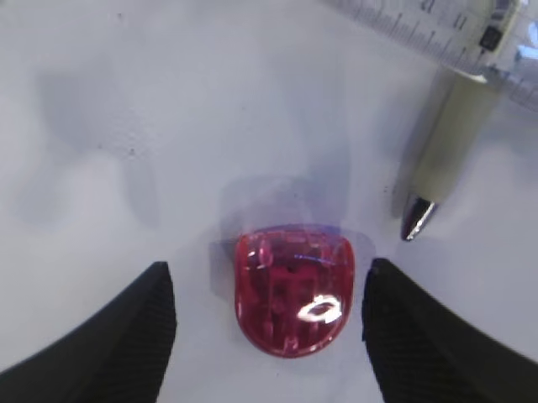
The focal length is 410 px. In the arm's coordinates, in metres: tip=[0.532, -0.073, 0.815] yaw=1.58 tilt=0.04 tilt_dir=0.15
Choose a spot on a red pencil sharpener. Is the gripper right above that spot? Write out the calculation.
Red pencil sharpener: at (295, 290)
Where the gripper would land: (266, 262)
Error right in the image: about 0.009 m
Error up in the image: about -0.008 m
Image right, in the arm's axes = (cos(yaw), sin(yaw)) = (cos(1.58), sin(1.58)) = (-0.009, 1.000)
Image up, in the arm's axes = (-sin(yaw), cos(yaw)) = (-1.000, -0.009)
Move = error right * image right + error up * image up = 0.009 * (-0.009, 1.000) + (-0.008) * (-1.000, -0.009) = (0.008, 0.009) m
New position = tip + move = (0.532, -0.073) + (0.008, 0.009) = (0.540, -0.064) m
Length of the move = sqrt(0.008^2 + 0.009^2) = 0.012 m
Lined up (within 0.02 m)? 0.012 < 0.02, so yes
